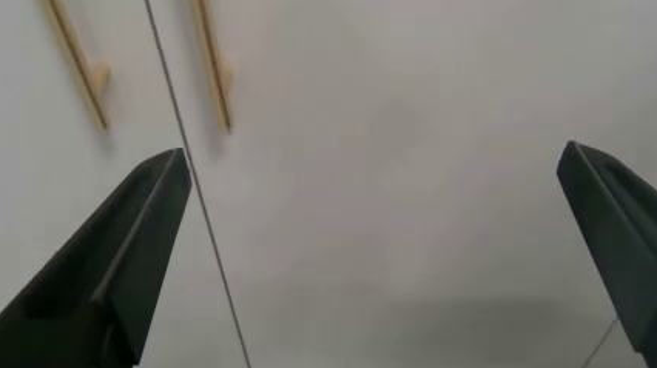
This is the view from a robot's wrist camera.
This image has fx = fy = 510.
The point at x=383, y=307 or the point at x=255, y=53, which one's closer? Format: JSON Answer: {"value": "point at x=255, y=53"}
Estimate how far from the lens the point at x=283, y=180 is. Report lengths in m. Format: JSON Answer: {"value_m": 0.378}
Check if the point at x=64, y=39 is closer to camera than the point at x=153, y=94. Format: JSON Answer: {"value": true}
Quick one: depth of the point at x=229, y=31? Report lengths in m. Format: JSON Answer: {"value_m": 0.291}
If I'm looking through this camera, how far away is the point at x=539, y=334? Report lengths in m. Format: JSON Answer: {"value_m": 0.542}
